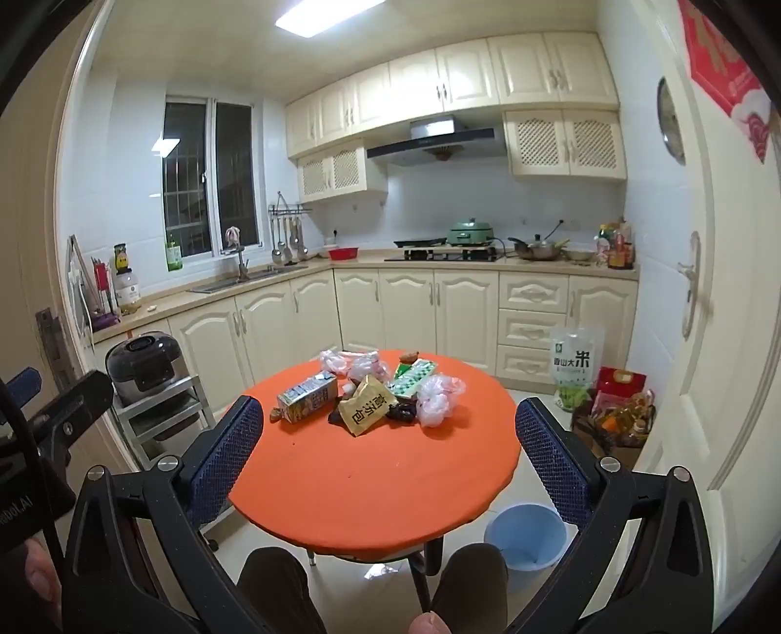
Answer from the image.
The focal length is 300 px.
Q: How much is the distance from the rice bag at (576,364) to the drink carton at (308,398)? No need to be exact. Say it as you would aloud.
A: one hundred forty-five centimetres
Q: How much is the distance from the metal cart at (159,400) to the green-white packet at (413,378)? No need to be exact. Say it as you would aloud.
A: seventy-two centimetres
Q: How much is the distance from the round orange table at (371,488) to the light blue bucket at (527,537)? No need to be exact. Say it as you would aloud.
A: seventy-seven centimetres
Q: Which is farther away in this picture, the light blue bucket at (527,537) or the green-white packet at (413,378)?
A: the light blue bucket
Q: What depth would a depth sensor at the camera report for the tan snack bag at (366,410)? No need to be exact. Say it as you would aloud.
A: forty-nine centimetres
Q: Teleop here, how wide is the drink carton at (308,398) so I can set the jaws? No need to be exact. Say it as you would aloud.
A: six centimetres
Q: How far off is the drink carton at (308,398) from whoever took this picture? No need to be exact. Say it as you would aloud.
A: fifty-two centimetres
